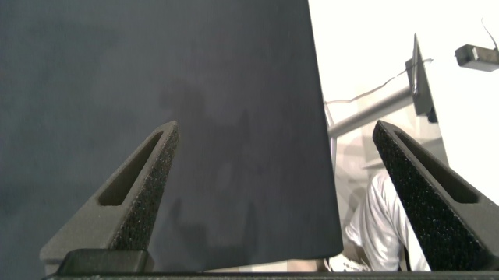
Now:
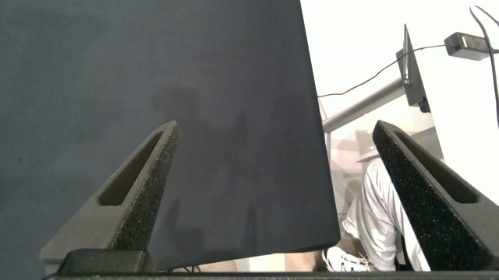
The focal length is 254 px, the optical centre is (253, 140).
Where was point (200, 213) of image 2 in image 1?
[207, 221]
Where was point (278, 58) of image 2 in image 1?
[287, 69]
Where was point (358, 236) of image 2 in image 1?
[361, 243]
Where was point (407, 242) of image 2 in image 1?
[410, 254]
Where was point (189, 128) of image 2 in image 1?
[197, 137]
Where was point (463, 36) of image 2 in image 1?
[473, 48]
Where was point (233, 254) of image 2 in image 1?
[238, 263]
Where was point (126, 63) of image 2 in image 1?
[139, 72]
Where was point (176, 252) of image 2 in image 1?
[182, 259]
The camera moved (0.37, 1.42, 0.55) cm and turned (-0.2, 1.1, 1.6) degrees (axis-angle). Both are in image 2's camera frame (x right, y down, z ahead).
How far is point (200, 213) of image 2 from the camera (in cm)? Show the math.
In image 1: (207, 221)
Lens distortion: small
Without the rotation = (207, 221) rotated by (0.2, -1.1, -1.6) degrees = (204, 222)
Disparity in y = 222 - 213 = 9 px, too small to triangulate
Depth by eye ≈ 33.6 cm
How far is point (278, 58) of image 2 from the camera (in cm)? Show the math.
In image 1: (287, 69)
Lens distortion: small
Without the rotation = (287, 69) rotated by (0.2, -1.1, -1.6) degrees = (280, 67)
Disparity in y = 67 - 58 = 9 px, too small to triangulate
Depth by eye ≈ 44.2 cm
